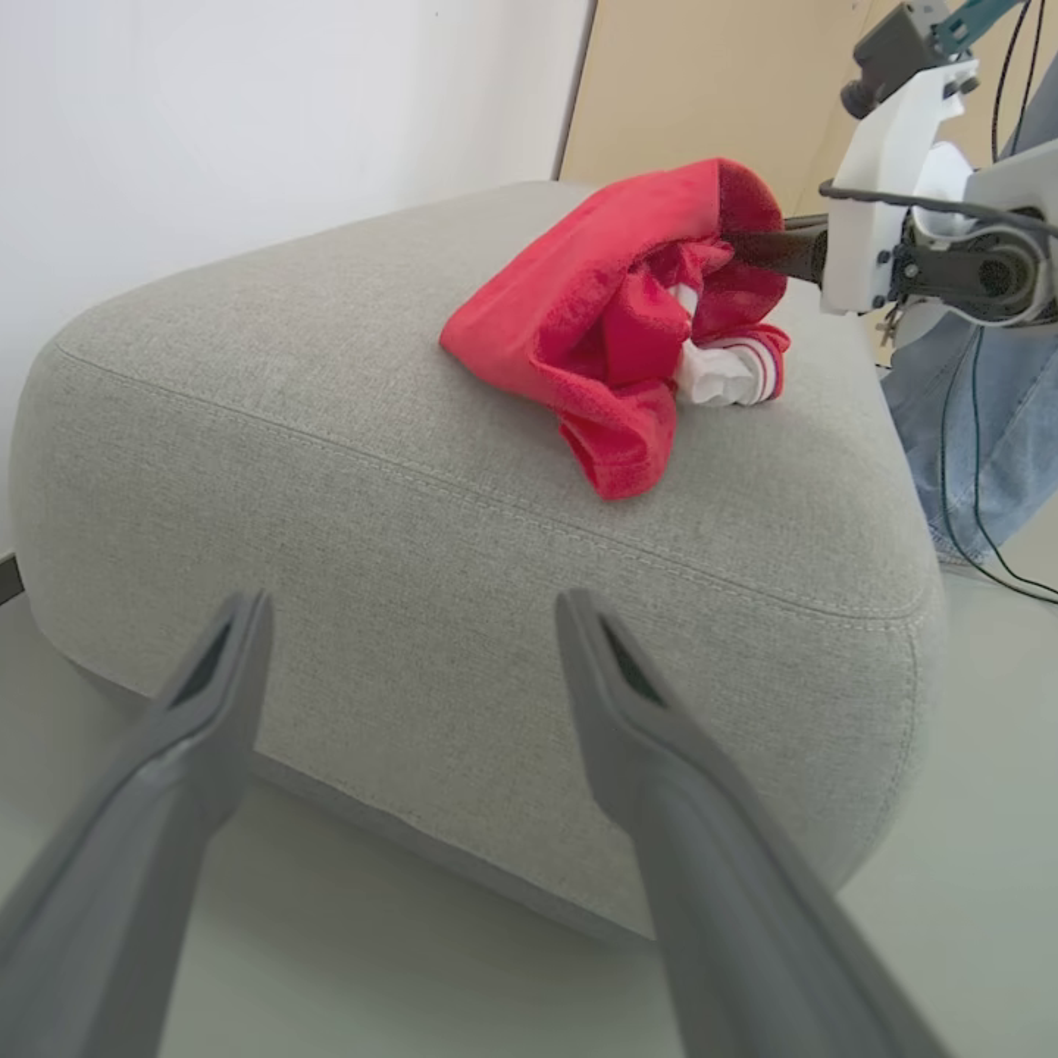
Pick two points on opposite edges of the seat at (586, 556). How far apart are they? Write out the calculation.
Actual size ≈ 52.0 cm
Opposite edges: (86, 313), (923, 721)
Apparent size = √((923 - 86)² + (721 - 313)²) = 931 px
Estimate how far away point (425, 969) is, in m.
0.501
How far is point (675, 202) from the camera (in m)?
0.340
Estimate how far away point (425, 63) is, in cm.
109.7
